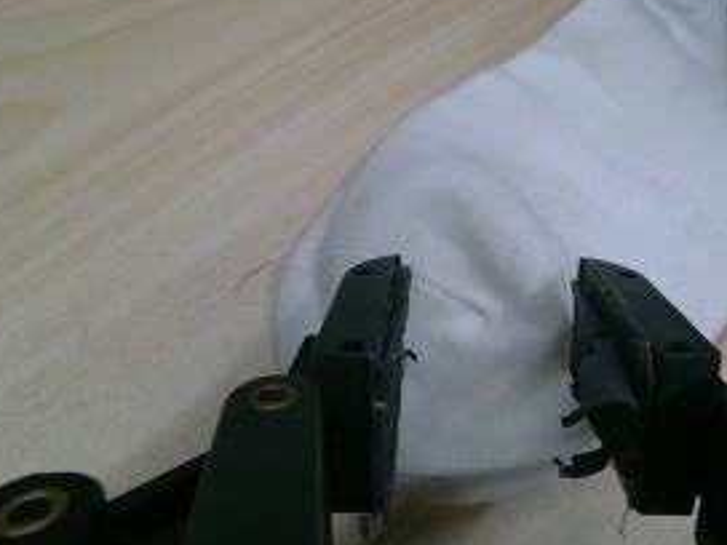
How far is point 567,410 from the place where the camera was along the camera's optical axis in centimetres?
9.3

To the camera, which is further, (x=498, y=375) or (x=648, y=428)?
(x=498, y=375)

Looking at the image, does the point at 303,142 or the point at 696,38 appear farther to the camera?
the point at 696,38

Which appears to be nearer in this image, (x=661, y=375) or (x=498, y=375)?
(x=661, y=375)

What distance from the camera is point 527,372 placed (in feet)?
0.313

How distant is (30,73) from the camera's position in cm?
13.9

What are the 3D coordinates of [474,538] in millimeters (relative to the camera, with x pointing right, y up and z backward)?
(20, -48, -102)

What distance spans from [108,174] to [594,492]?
0.117m

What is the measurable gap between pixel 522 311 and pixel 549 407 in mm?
17

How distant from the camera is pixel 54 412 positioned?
0.107 meters

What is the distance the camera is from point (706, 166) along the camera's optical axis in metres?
0.139

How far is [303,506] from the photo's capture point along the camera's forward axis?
0.053 m

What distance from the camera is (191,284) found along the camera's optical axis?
4.72 inches

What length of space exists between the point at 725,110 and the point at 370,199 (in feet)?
0.365

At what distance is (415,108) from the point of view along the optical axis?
0.479 ft

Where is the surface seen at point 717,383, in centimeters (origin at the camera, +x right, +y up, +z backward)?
(4.3, -1.4, -6.5)

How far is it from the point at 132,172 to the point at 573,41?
4.71 inches

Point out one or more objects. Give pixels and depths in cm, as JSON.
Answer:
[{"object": "sock", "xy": [570, 158], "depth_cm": 13.1}]
